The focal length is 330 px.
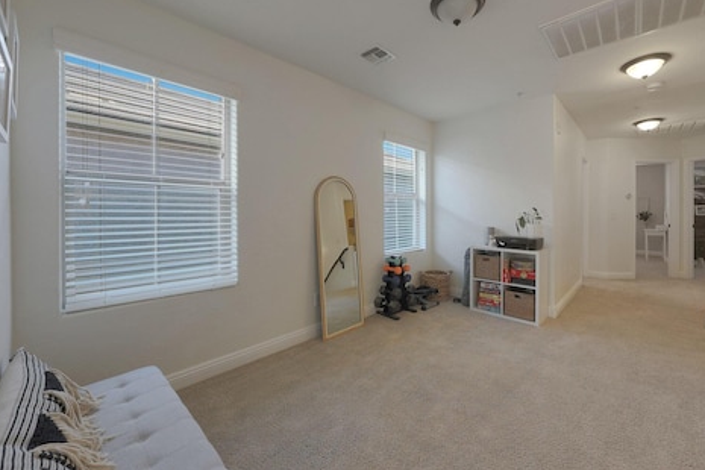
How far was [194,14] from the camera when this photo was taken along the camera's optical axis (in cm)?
228

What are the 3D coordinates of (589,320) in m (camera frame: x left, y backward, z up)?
(-2.61, -3.30, -0.93)

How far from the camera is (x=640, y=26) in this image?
190cm

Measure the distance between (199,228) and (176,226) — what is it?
15cm

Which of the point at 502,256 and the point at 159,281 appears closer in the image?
the point at 159,281

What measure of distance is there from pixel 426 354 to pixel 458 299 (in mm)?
1680

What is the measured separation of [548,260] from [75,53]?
420 centimetres

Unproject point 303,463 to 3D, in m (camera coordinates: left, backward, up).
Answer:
(0.21, -1.71, -1.11)

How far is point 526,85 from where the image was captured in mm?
3048

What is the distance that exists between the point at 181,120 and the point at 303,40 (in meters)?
1.08

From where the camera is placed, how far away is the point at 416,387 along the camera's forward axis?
228cm

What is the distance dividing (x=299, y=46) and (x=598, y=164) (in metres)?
5.52

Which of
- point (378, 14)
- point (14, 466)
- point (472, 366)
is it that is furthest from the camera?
point (472, 366)

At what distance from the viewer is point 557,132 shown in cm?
337

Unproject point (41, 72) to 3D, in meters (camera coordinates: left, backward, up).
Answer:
(1.64, -1.94, 0.89)

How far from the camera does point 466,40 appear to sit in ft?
7.57

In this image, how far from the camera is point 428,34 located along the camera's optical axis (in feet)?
7.42

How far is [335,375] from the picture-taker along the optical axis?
252 cm

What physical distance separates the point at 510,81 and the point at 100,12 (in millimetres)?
3187

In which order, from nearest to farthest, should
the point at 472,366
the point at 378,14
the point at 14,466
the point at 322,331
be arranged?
the point at 14,466 < the point at 378,14 < the point at 472,366 < the point at 322,331

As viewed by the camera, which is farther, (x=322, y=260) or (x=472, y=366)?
(x=322, y=260)

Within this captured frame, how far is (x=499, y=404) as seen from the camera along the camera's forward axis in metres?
2.02

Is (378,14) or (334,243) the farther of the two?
(334,243)
